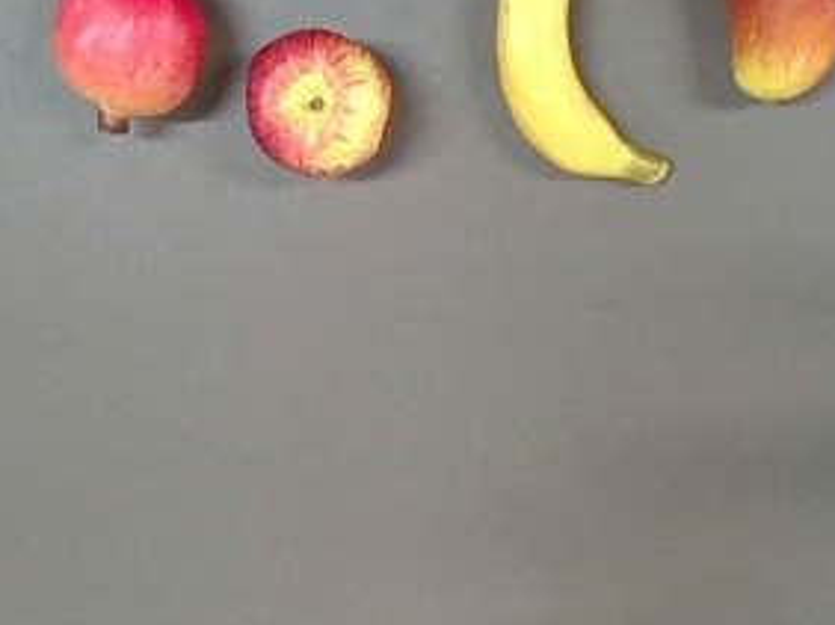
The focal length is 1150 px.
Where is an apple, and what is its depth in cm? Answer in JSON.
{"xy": [318, 81], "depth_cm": 55.8}
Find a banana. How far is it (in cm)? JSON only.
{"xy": [555, 111], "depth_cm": 58.2}
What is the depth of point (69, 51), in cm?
55.7
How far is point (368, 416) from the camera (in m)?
0.658
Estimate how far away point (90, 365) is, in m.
0.661
